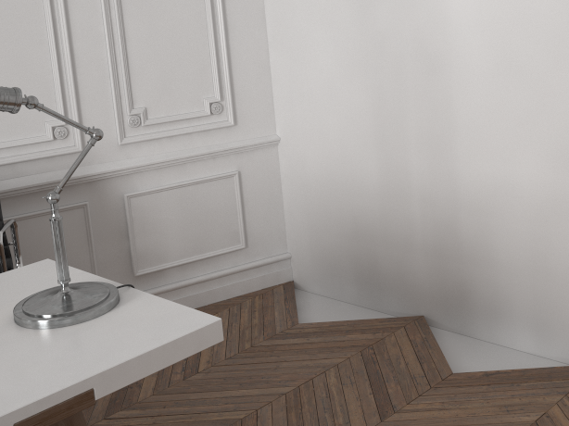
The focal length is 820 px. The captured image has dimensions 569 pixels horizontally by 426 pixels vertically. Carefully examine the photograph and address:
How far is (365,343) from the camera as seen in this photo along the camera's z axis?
12.0 ft

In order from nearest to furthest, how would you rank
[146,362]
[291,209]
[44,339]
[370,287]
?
1. [146,362]
2. [44,339]
3. [370,287]
4. [291,209]

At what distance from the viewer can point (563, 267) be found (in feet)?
10.6

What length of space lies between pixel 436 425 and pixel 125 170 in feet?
6.18

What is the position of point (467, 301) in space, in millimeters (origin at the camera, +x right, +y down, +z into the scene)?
(810, 390, 3657)

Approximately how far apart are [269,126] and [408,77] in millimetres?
970

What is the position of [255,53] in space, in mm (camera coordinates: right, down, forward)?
(-154, -819, 4176)

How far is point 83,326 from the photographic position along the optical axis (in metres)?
2.18

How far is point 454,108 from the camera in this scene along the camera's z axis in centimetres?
343

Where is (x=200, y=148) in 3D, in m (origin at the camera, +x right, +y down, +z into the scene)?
(-0.42, -0.32, 4.14)

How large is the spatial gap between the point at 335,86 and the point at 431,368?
1384mm

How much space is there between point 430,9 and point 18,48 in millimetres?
1816

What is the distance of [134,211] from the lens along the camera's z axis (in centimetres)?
405

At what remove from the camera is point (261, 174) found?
4.33 metres

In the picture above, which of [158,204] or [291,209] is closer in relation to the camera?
[158,204]

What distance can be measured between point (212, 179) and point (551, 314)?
1781 millimetres

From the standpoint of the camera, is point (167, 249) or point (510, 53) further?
point (167, 249)

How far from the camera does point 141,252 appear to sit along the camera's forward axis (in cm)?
411

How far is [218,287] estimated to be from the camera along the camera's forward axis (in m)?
4.32

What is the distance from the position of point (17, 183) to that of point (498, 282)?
2.15 metres

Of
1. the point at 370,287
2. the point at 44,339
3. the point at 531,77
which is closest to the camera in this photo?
the point at 44,339

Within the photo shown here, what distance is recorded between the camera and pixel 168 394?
343cm

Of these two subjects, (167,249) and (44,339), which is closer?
(44,339)
